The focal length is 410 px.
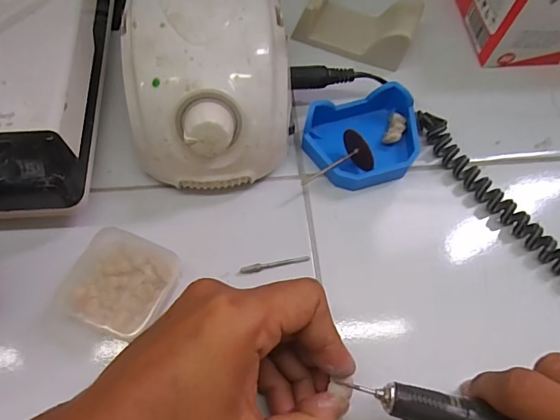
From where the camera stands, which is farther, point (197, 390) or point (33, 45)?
point (33, 45)

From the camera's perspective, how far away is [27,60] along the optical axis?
0.233 m

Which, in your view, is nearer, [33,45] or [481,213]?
[33,45]

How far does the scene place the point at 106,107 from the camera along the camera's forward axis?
290 mm

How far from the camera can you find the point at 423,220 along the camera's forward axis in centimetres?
28.6

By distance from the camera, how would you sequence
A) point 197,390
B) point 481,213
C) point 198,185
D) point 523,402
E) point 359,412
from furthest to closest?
point 481,213, point 198,185, point 359,412, point 523,402, point 197,390

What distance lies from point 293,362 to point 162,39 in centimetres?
19.3

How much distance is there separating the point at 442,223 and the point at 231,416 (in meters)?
0.192

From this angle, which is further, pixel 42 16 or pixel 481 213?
pixel 481 213

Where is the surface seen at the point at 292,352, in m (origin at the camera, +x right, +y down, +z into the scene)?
(0.007, 0.075, 0.217)

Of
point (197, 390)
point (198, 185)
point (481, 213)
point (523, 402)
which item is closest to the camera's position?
point (197, 390)

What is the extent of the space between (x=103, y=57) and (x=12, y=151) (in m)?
0.113

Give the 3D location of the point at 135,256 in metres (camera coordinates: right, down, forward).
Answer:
(-0.088, 0.028, 0.247)

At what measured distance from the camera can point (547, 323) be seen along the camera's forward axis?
0.826ft

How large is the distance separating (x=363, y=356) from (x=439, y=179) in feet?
0.441

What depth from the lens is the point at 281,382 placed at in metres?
0.216

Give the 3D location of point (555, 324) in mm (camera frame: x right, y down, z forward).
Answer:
(161, 67, 251)

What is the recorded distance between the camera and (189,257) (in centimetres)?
26.1

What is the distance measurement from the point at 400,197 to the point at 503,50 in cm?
14.5

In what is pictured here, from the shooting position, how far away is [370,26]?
1.125ft

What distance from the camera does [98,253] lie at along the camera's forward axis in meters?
0.242

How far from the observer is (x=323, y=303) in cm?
19.5

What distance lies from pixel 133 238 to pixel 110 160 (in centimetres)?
7.0
